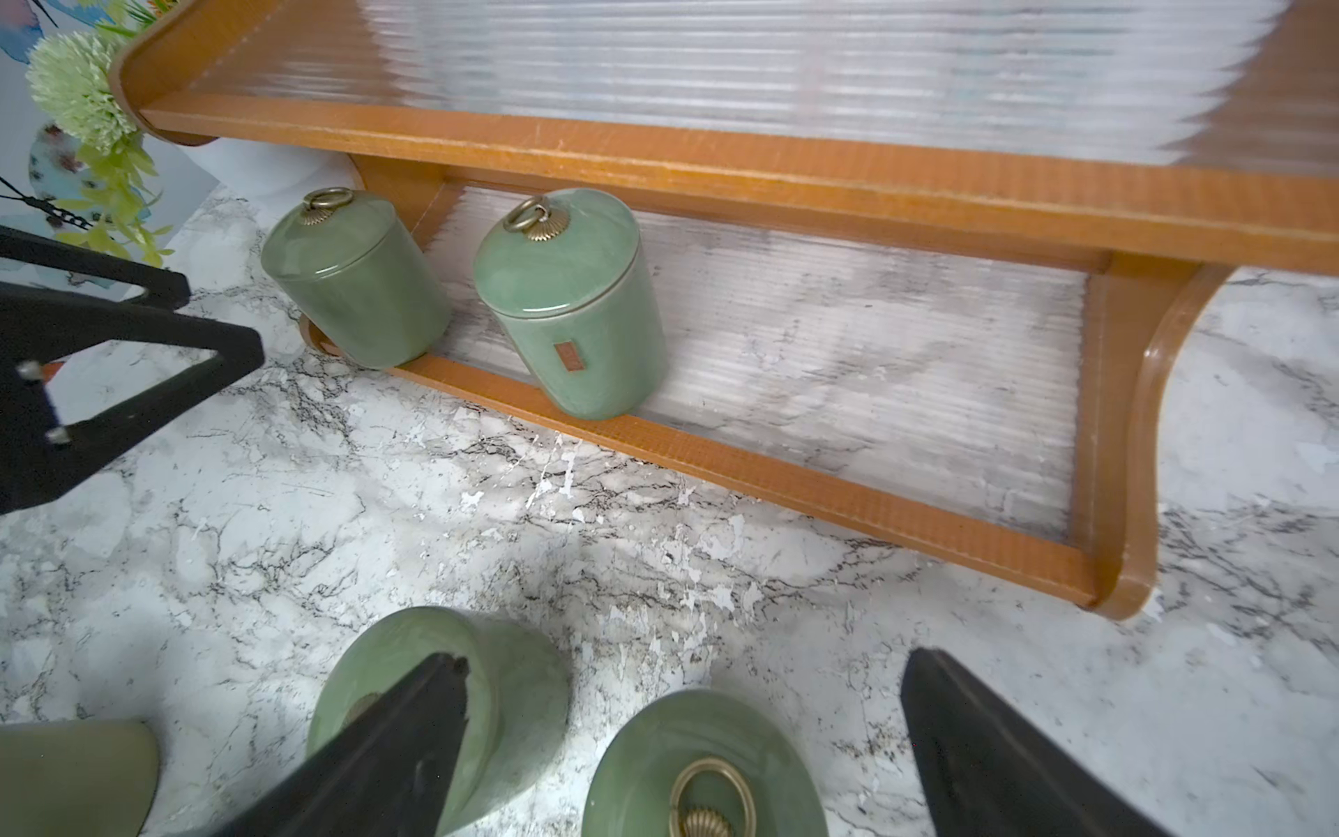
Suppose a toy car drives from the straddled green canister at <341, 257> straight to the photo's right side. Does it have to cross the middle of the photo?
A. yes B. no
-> A
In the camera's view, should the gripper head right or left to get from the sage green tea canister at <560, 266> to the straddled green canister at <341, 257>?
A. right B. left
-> B
